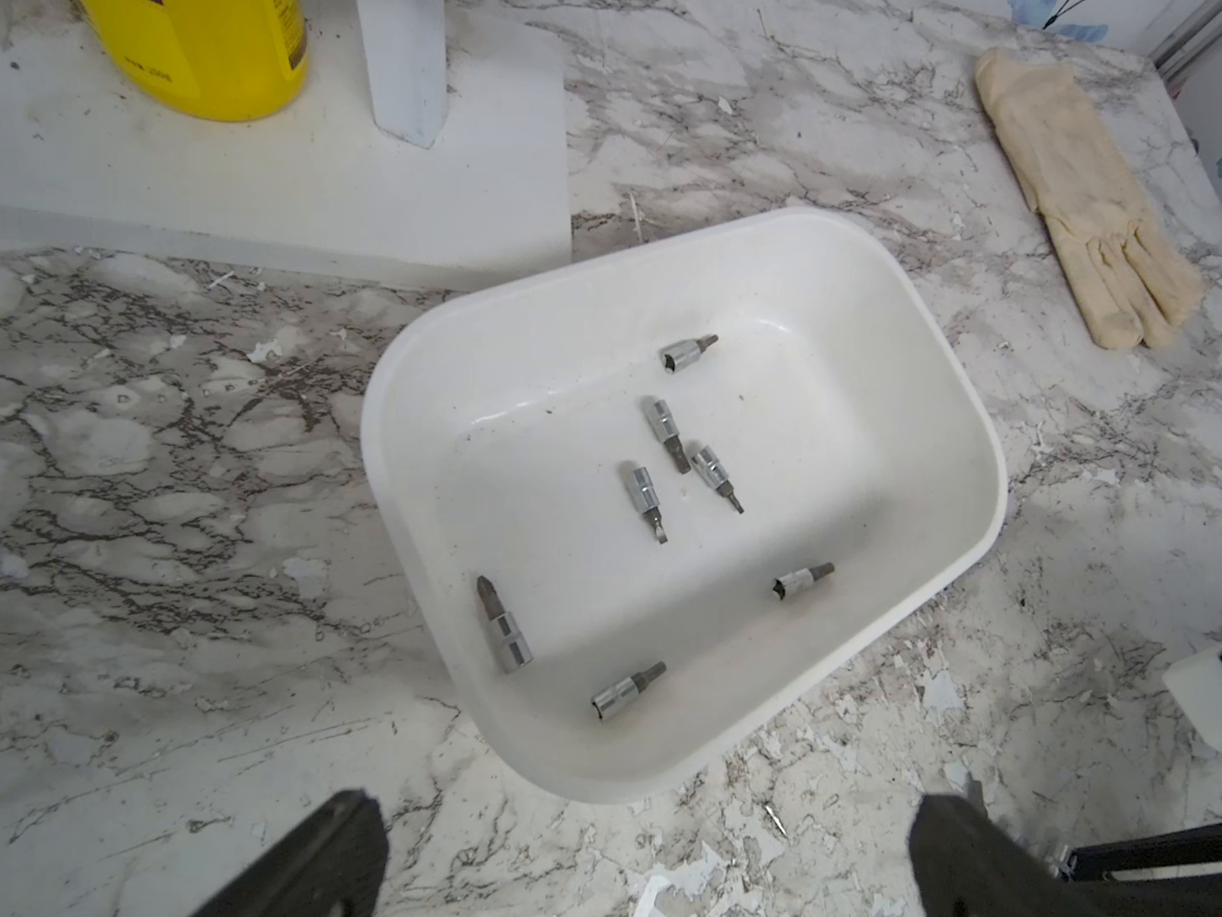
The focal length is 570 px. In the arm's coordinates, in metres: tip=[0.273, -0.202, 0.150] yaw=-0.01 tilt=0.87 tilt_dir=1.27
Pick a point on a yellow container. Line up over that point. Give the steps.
Yellow container: at (205, 46)
Where the gripper would land: (562, 781)
Gap right in the image ≈ -0.138 m
Gap up in the image ≈ 0.229 m
Image right, in the arm's axes = (cos(yaw), sin(yaw)) = (cos(-0.01), sin(-0.01)) = (1.000, -0.010)
Image up, in the arm's axes = (-sin(yaw), cos(yaw)) = (0.010, 1.000)
Move = gap right × image right + gap up × image up = -0.138 × (1.000, -0.010) + 0.229 × (0.010, 1.000) = (-0.136, 0.230) m
New position = tip + move = (0.273, -0.202) + (-0.136, 0.230) = (0.137, 0.028) m
Length of the move = √((-0.136)² + 0.230²) = 0.267 m
Lined up before moving (within 0.02 m)? 0.267 ≥ 0.02, so no
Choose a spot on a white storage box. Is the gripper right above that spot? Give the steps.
White storage box: at (390, 404)
Where the gripper would land: (562, 781)
Gap right in the image ≈ -0.059 m
Gap up in the image ≈ 0.103 m
Image right, in the arm's axes = (cos(yaw), sin(yaw)) = (cos(-0.01), sin(-0.01)) = (1.000, -0.010)
Image up, in the arm's axes = (-sin(yaw), cos(yaw)) = (0.010, 1.000)
Move = gap right × image right + gap up × image up = -0.059 × (1.000, -0.010) + 0.103 × (0.010, 1.000) = (-0.058, 0.104) m
New position = tip + move = (0.273, -0.202) + (-0.058, 0.104) = (0.215, -0.098) m
Length of the move = √((-0.058)² + 0.104²) = 0.119 m
Lined up (within 0.02 m)? 0.119 ≥ 0.02, so no
